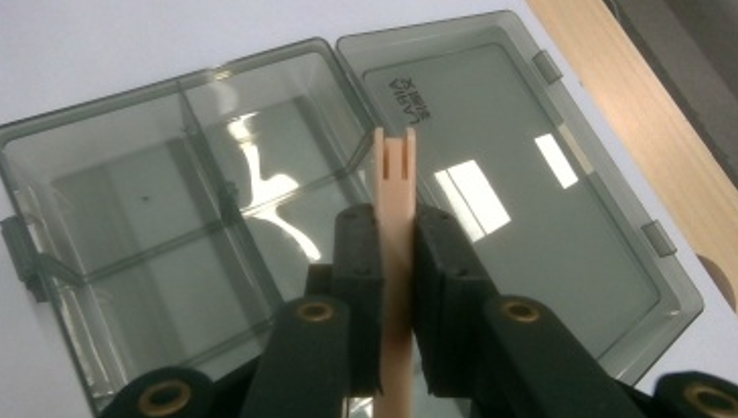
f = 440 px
(1) whether the open organiser box at [175, 232] is farther from the viewer than the pale wooden fork at [394, 185]
1. No 2. Yes
Solution: 2
(2) Find the real distance, not the image one, between the pale wooden fork at [394, 185] and the open organiser box at [175, 232].
1. 0.061 metres 2. 0.134 metres
Solution: 2
(3) How far off is the spot at pixel [82, 333] from the spot at pixel [25, 157]?
1. 0.140 metres 2. 0.098 metres 3. 0.069 metres
Solution: 3
(4) Depth check: is the spot at pixel [607, 295] in front of the spot at pixel [82, 333] from the camera's point of view?
1. Yes 2. No
Solution: 2
(5) does the spot at pixel [25, 157] sit further than 0.07 metres away from the lens
1. No 2. Yes
Solution: 2
(6) Find the depth of the spot at pixel [309, 256].
1. 0.106 metres 2. 0.371 metres 3. 0.198 metres
Solution: 3
